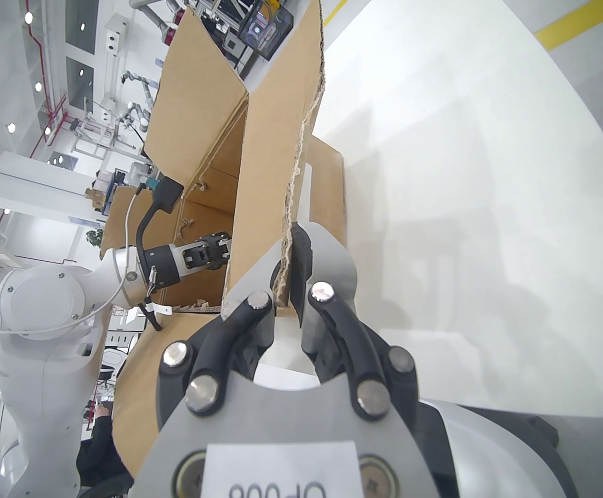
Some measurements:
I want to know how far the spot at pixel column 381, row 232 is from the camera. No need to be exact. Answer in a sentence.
The depth is 10 inches.

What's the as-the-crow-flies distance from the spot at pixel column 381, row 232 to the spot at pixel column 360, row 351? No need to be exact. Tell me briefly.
approx 9 inches

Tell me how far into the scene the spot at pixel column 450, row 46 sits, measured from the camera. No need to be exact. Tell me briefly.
Roughly 9 inches from the viewpoint.

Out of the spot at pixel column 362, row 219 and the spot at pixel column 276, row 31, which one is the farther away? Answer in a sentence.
The farther one is the spot at pixel column 276, row 31.

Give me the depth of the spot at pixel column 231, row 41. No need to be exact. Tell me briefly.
Estimated at 104 inches.

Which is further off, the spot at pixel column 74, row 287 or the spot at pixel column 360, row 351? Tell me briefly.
The spot at pixel column 74, row 287, by depth.

